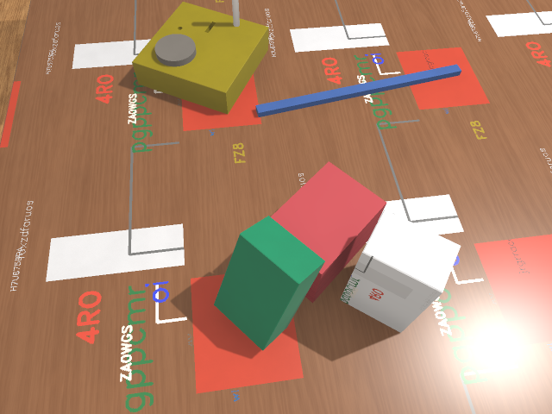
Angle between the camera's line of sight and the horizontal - 60°
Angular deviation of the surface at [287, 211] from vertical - 90°
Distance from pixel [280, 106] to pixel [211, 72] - 8.3 cm
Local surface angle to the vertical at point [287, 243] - 65°
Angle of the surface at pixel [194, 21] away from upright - 90°
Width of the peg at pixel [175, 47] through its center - 4.4 cm
